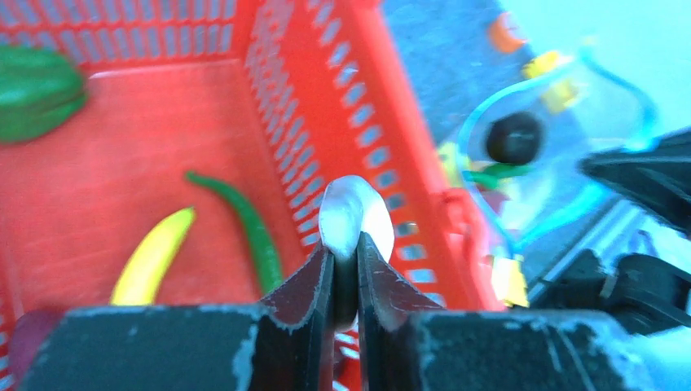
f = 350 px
(1) I want to know how far the surface at (606,177) is from the surface at (12,129).
(1) 48.7 cm
(2) 73.3 cm
Solution: 1
(2) what is distance between the surface at (364,70) and the surface at (349,92)
(1) 2.4 cm
(2) 1.3 cm
Solution: 1
(3) So which is further, the surface at (229,249) or the surface at (606,177)?
(1) the surface at (606,177)
(2) the surface at (229,249)
Solution: 2
(4) I wonder if the surface at (364,70) is further away from the camera than the surface at (12,129).
(1) Yes
(2) No
Solution: 2
